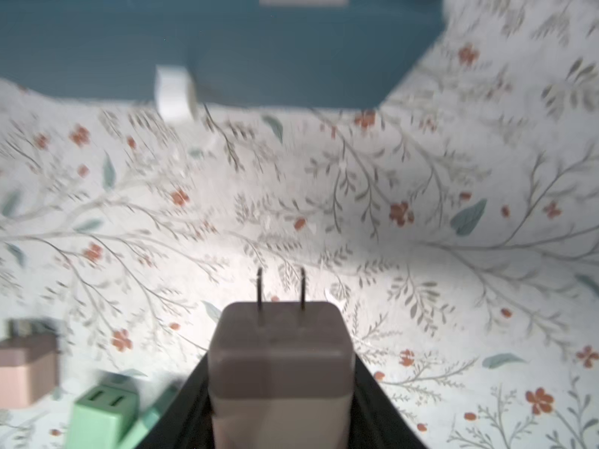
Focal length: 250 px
The image puts the spot at pixel 354,149 at a depth of 0.20 meters.
From the viewpoint of this photo, the pink plug near 19,369 is 0.18 meters away.
In the real scene, the spot at pixel 405,369 and the pink plug near 19,369 are separated by 0.30 meters, point to point.
The camera's distance to the spot at pixel 375,360 comes out to 0.20 meters.
The distance from the camera to the spot at pixel 395,316 is 0.20 meters.
In the real scene, the spot at pixel 525,70 and the spot at pixel 337,297 are separated by 0.22 meters, point to point.
From where the picture was taken, the spot at pixel 525,70 is about 0.20 meters away.
